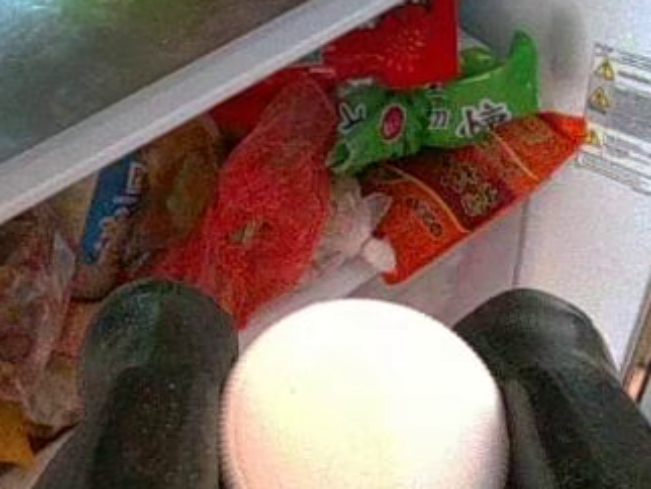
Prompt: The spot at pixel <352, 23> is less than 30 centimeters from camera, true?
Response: No.

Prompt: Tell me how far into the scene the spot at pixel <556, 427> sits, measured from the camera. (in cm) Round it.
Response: 7 centimeters.

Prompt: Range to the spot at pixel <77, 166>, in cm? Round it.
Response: 42 centimeters.

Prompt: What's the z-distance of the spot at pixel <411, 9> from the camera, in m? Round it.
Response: 0.60 meters.

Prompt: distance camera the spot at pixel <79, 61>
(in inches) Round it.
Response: 19 inches.

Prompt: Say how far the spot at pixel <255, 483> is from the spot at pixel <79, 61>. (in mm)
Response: 460 millimeters.

